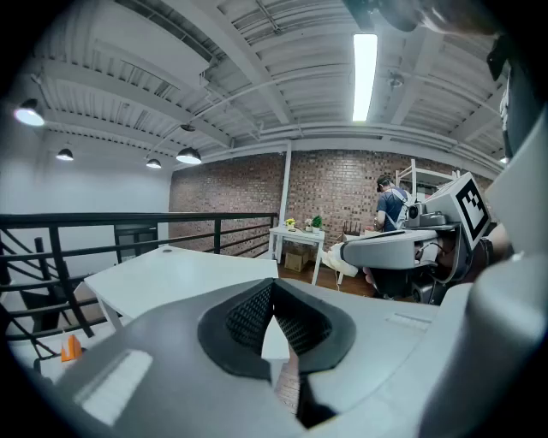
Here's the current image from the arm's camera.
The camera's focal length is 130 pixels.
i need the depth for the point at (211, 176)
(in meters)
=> 3.854 meters
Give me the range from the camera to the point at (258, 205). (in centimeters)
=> 313.5 centimeters
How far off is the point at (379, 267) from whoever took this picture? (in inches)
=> 4.1 inches
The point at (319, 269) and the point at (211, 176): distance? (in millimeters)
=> 4063 millimeters
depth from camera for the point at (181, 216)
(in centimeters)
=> 99.4 centimeters
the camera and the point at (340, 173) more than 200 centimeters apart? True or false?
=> true
